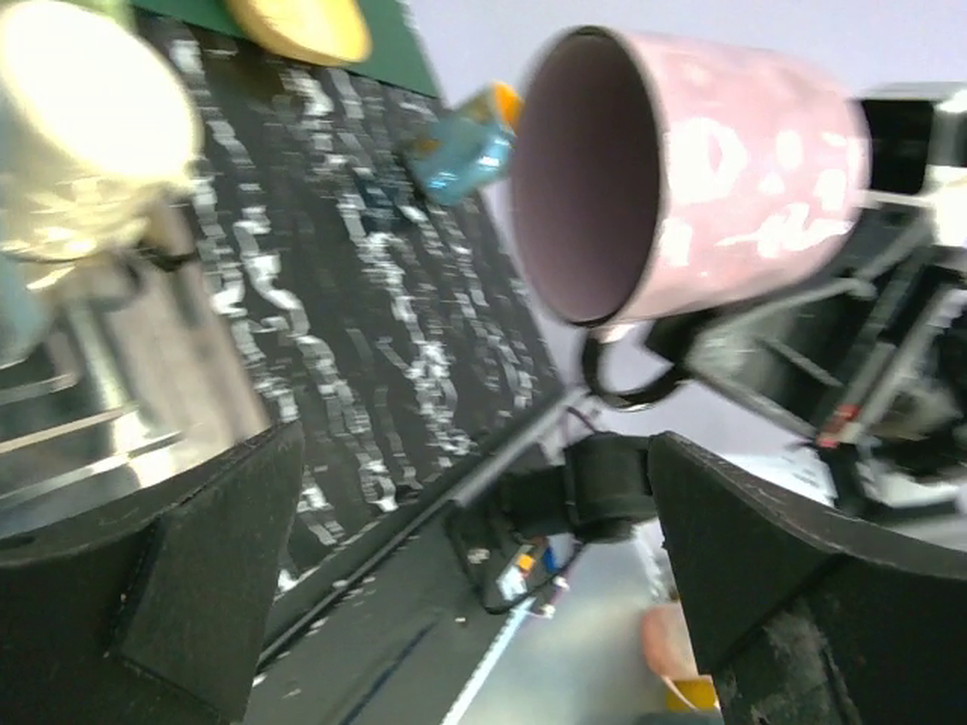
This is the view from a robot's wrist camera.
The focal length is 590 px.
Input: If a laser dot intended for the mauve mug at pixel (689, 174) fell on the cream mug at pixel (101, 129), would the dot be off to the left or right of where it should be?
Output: left
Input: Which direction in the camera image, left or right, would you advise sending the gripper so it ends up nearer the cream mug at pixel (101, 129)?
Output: left
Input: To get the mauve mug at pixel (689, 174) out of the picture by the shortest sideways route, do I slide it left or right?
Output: right
